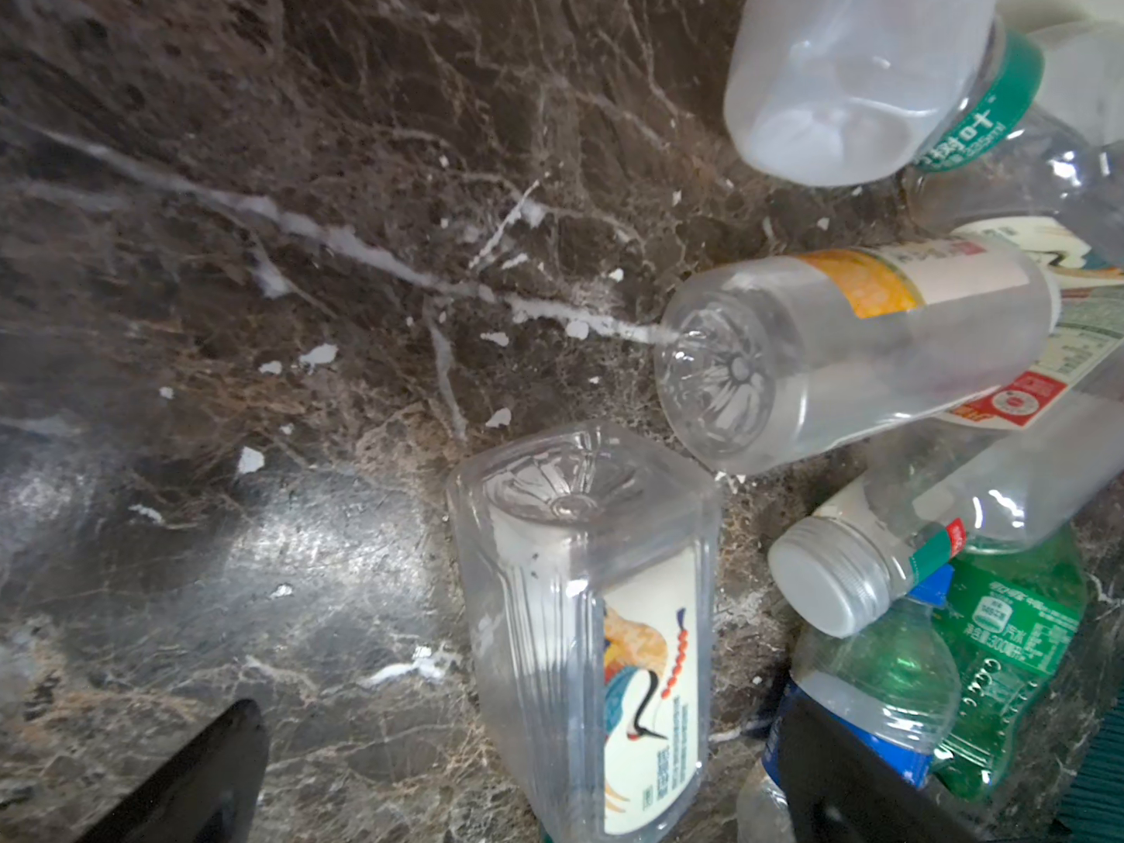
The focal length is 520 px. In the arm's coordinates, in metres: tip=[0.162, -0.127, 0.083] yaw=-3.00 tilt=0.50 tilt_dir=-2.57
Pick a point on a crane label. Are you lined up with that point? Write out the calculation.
Crane label: at (650, 699)
Spot straight below the gripper: (413, 548)
Error right in the picture: about 0.040 m
Error up in the picture: about -0.019 m
Picture right, in the arm's axes = (cos(yaw), sin(yaw)) = (cos(-3.00), sin(-3.00)) = (-0.990, -0.141)
Picture up, in the arm's axes = (-sin(yaw), cos(yaw)) = (0.141, -0.990)
Move = error right * picture right + error up * picture up = 0.040 * (-0.990, -0.141) + (-0.019) * (0.141, -0.990) = (-0.042, 0.013) m
New position = tip + move = (0.162, -0.127) + (-0.042, 0.013) = (0.120, -0.114) m
Length of the move = sqrt((-0.042)^2 + 0.013^2) = 0.044 m
Lined up (within 0.02 m)? 0.044 >= 0.02, so no
